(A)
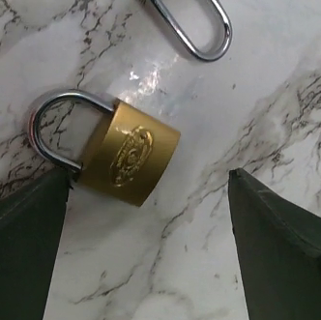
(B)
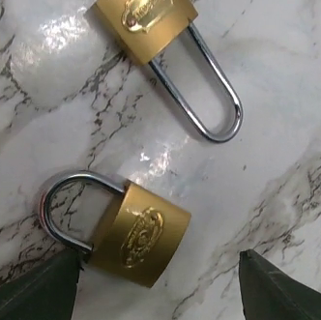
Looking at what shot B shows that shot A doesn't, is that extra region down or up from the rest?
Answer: up
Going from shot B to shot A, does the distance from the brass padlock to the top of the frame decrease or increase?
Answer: decrease
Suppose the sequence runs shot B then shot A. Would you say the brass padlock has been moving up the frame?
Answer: yes
